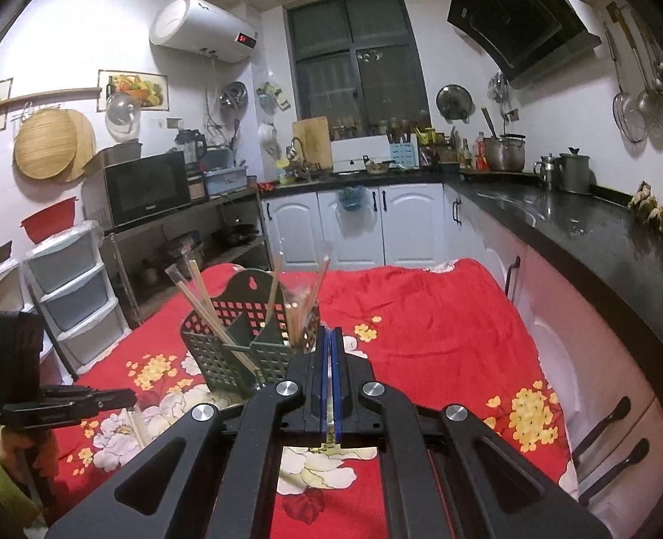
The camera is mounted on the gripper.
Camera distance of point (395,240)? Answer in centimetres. 171.5 centimetres
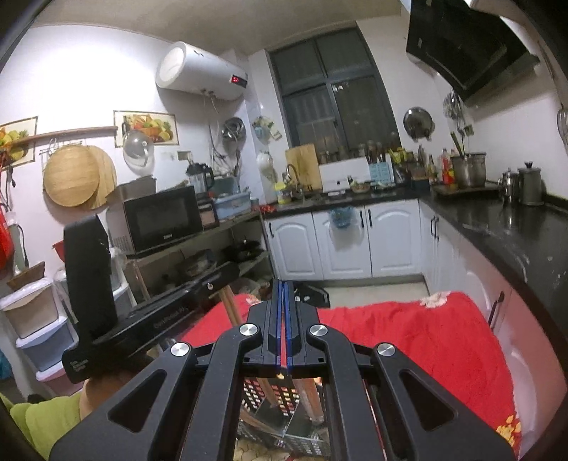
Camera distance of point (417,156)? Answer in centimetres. 159.5 centimetres
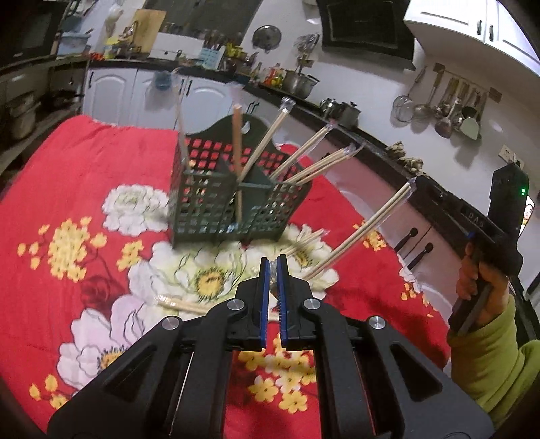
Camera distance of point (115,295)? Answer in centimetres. 15.3 centimetres
